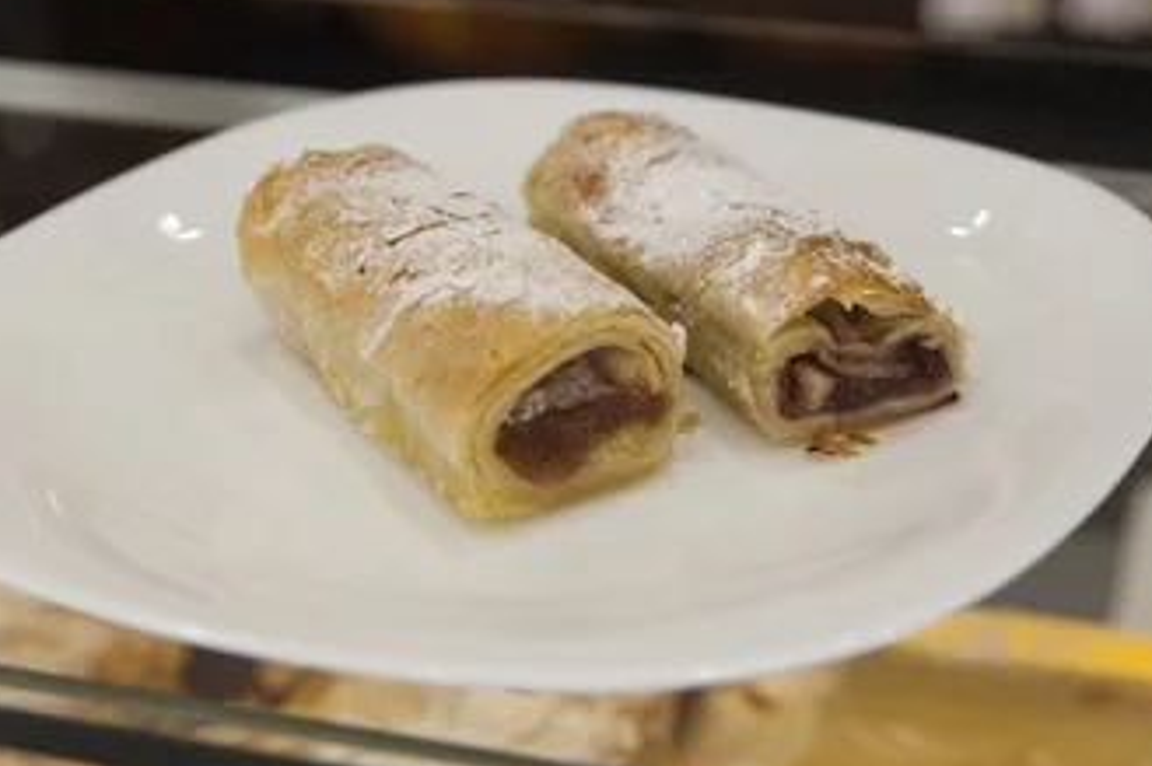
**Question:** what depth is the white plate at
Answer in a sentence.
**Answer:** That's 60.0 centimeters.

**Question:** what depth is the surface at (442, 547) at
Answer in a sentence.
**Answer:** That's 60.7 centimeters.

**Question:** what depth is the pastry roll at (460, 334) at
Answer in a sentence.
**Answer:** That's 63.2 centimeters.

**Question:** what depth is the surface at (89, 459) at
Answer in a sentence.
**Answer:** That's 62.9 centimeters.

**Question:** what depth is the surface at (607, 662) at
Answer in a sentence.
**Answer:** That's 55.9 centimeters.

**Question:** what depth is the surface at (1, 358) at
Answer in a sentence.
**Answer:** That's 65.9 centimeters.

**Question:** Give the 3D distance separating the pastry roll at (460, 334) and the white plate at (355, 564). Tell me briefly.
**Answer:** approx 5.4 centimeters

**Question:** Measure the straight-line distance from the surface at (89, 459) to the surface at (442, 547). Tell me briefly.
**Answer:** Estimated: 7.3 centimeters.

